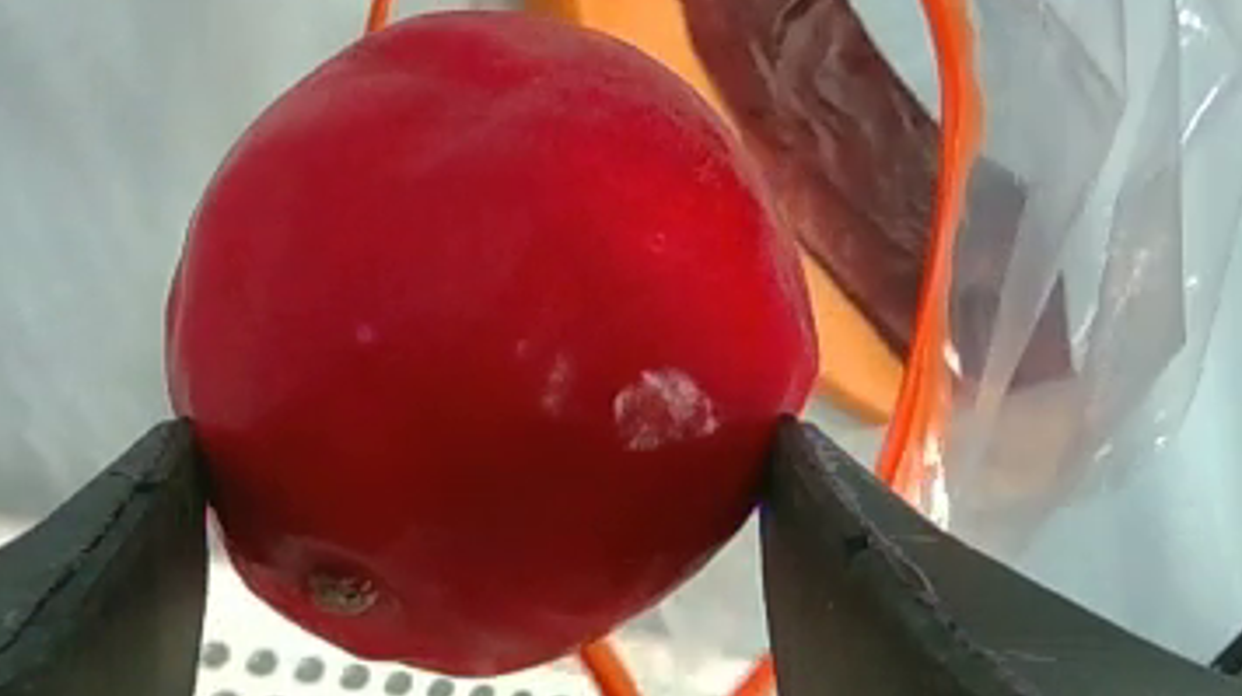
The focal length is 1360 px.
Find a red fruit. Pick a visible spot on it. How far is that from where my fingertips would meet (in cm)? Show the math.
Where the fingertips would meet: at (496, 448), depth ≈ 14.9 cm
Red fruit: at (491, 334), depth ≈ 12.2 cm
Forward = object depth - fingertip depth = 12.2 - 14.9 = -2.7 cm
Right of the fingertips ≈ 0.0 cm
Down from the fingertips ≈ -1.3 cm
Straight-line distance = sqrt(forward^2 + right^2 + down^2) = sqrt((-2.7)^2 + 0.0^2 + (-1.3)^2) = 3.0 cm
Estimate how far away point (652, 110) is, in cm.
13.3
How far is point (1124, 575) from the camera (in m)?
0.460
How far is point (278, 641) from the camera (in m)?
0.305
